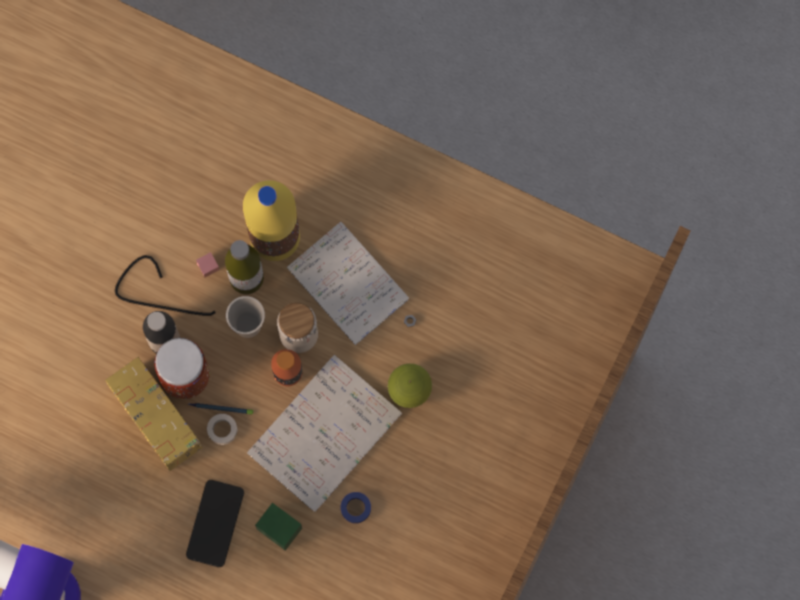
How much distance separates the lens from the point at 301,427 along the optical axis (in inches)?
195.90

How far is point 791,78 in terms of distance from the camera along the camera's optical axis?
6067 mm

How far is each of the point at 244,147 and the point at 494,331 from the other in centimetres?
54.8

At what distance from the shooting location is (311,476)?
4959 mm

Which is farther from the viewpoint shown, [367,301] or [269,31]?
[269,31]

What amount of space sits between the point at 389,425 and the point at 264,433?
21.6 cm

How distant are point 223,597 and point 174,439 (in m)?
0.283

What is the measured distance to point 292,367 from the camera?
16.099ft

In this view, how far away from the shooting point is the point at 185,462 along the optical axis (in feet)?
16.324

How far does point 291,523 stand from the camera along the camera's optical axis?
4892 mm

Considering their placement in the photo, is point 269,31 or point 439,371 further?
point 269,31

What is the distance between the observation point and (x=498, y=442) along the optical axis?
16.349 feet

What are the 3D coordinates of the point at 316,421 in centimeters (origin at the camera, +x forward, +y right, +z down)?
(497.8, -14.4, 20.9)

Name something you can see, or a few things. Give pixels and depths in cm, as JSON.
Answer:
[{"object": "bottle", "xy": [271, 220], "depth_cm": 479.8}]

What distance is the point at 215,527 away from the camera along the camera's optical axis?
4.945 m

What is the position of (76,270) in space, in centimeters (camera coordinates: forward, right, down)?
(504.3, -56.4, -5.1)

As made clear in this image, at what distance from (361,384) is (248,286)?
0.258 m
